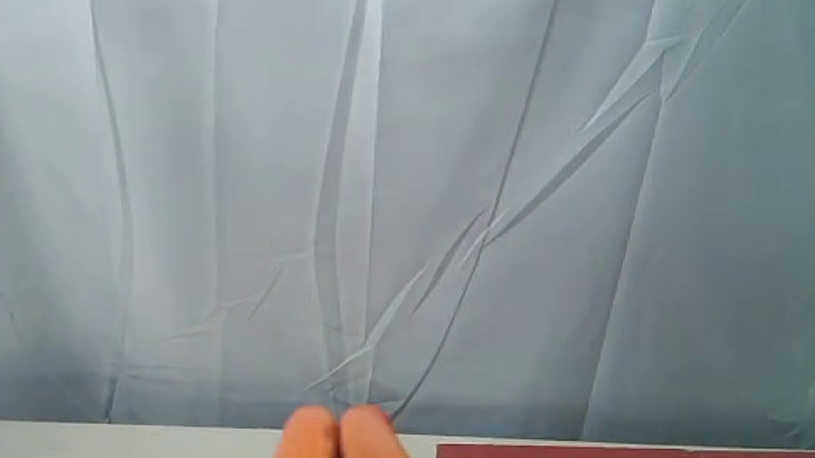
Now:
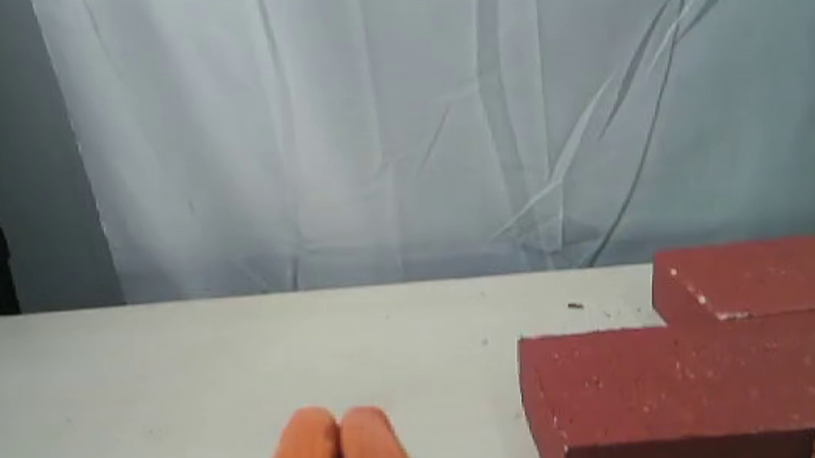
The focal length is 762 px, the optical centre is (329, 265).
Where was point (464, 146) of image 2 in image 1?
[293, 303]
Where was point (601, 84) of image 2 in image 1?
[419, 270]
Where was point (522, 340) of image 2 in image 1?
out of view
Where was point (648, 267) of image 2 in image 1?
[434, 441]
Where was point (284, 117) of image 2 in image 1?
[125, 249]
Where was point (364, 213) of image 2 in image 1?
[189, 348]
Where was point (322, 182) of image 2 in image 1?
[152, 314]
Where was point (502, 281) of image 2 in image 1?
hidden
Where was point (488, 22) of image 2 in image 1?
[329, 201]
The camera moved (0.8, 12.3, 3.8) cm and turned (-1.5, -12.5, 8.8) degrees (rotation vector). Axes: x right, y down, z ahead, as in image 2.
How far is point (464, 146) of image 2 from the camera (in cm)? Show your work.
Match in image 1: (293, 303)
Lens distortion: small
Without the rotation = (293, 303) rotated by (1.5, 12.5, -8.8) degrees = (465, 276)
Shift in y = 276 - 146 = 130 px
Pixels from centre = 276 - 265 = 11 px
Depth = (focal length * move down - pixels from centre * move ahead) / shift = (762 * 12.3 - 11 * 3.8) / 130 = (9372.6 - 41.8) / 130 = 9330.8 / 130 = 71.8 cm
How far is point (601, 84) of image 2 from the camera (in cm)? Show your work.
Match in image 1: (419, 270)
Lens distortion: small
Without the rotation = (419, 270) rotated by (1.5, 12.5, -8.8) degrees = (592, 222)
Shift in y = 222 - 84 = 138 px
Pixels from centre = 222 - 265 = -43 px
Depth = (focal length * move down - pixels from centre * move ahead) / shift = (762 * 12.3 - (-43) * 3.8) / 138 = (9372.6 - (-163.4)) / 138 = 9536 / 138 = 69.1 cm
